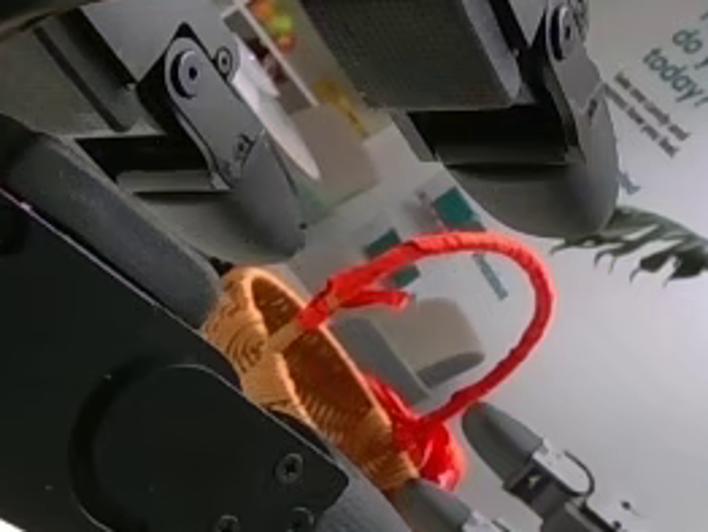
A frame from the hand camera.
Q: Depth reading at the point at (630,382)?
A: 3.1 metres
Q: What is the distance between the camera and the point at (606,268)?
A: 3.3 metres
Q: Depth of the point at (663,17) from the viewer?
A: 3.8 metres
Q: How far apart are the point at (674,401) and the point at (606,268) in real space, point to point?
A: 0.5 metres
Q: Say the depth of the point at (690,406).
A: 2.9 metres
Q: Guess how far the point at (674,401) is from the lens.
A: 3.0 metres
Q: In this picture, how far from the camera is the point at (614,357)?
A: 3.1 metres
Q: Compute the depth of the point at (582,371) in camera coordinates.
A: 3.2 metres
